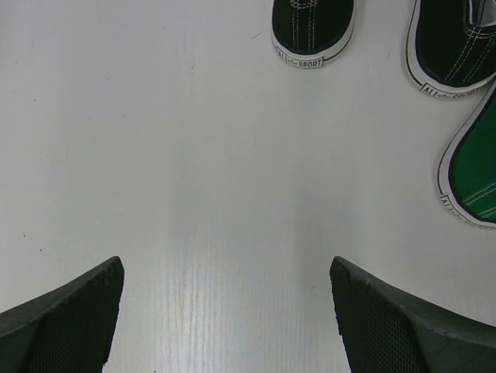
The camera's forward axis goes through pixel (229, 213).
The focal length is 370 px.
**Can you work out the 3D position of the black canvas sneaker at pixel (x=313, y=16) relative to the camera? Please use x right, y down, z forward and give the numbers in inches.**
(2.2, -5.2, 9.6)

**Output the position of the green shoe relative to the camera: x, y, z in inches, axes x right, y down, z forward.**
(5.9, -1.0, 8.3)

